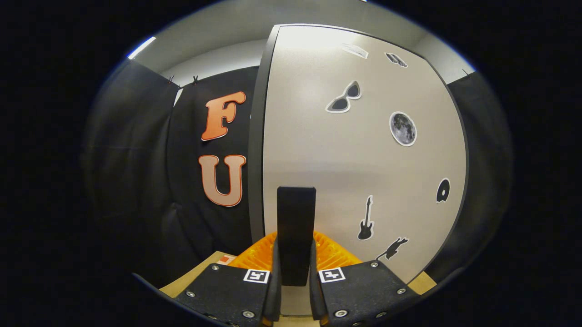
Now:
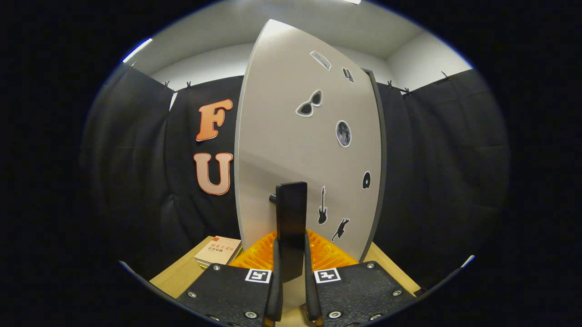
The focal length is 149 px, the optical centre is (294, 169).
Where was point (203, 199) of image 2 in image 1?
[210, 210]
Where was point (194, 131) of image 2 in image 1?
[199, 129]
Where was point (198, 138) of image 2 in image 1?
[204, 137]
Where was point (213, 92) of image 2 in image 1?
[223, 85]
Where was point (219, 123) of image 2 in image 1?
[229, 119]
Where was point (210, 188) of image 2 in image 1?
[218, 198]
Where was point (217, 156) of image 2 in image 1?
[226, 159]
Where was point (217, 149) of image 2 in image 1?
[227, 150]
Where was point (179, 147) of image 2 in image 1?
[182, 149]
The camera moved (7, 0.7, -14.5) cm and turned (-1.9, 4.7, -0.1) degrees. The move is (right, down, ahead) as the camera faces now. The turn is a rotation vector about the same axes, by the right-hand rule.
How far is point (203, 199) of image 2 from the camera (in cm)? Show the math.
Match in image 1: (210, 210)
Lens distortion: too large to triangulate
Depth: about 76.0 cm
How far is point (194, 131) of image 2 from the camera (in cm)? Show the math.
Match in image 1: (199, 129)
Lens distortion: too large to triangulate
Depth: about 75.4 cm
